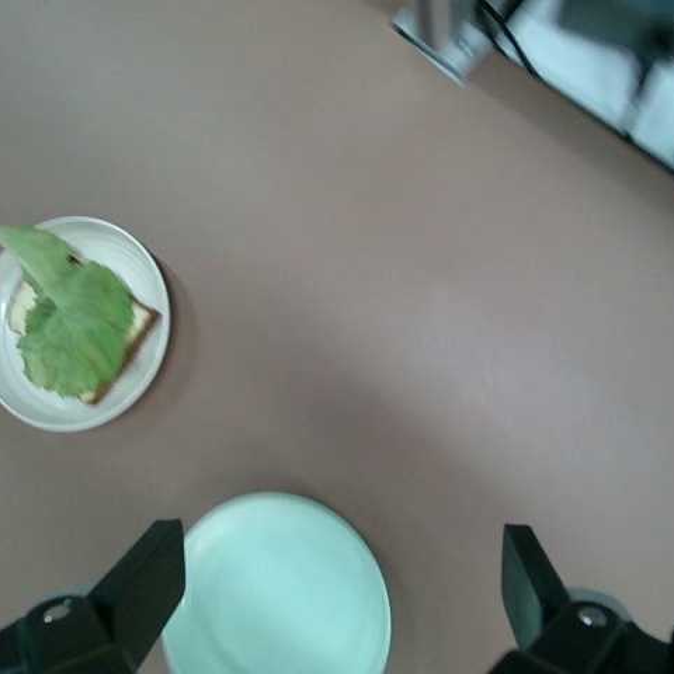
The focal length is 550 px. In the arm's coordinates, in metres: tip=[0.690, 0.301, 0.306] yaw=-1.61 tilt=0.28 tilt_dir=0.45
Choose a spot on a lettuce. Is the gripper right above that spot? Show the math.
Lettuce: at (72, 322)
Going straight down, the gripper lands at: (417, 453)
Error right in the picture ≈ -0.301 m
Error up in the picture ≈ 0.118 m
Picture right, in the arm's axes = (cos(yaw), sin(yaw)) = (cos(-1.61), sin(-1.61)) = (-0.039, -0.999)
Picture up, in the arm's axes = (-sin(yaw), cos(yaw)) = (0.999, -0.039)
Move = error right * picture right + error up * picture up = -0.301 * (-0.039, -0.999) + 0.118 * (0.999, -0.039) = (0.130, 0.296) m
Target = tip + move = (0.690, 0.301) + (0.130, 0.296) = (0.820, 0.597) m
Length of the move = sqrt(0.130^2 + 0.296^2) = 0.323 m
Lined up (within 0.02 m)? 0.323 >= 0.02, so no
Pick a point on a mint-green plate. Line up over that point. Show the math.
Mint-green plate: at (275, 590)
Going straight down, the gripper lands at: (417, 453)
Error right in the picture ≈ -0.124 m
Error up in the picture ≈ -0.116 m
Picture right, in the arm's axes = (cos(yaw), sin(yaw)) = (cos(-1.61), sin(-1.61)) = (-0.039, -0.999)
Picture up, in the arm's axes = (-sin(yaw), cos(yaw)) = (0.999, -0.039)
Move = error right * picture right + error up * picture up = -0.124 * (-0.039, -0.999) + (-0.116) * (0.999, -0.039) = (-0.111, 0.128) m
Target = tip + move = (0.690, 0.301) + (-0.111, 0.128) = (0.579, 0.429) m
Length of the move = sqrt((-0.111)^2 + 0.128^2) = 0.169 m
Already lined up (within 0.02 m)? 0.169 >= 0.02, so no
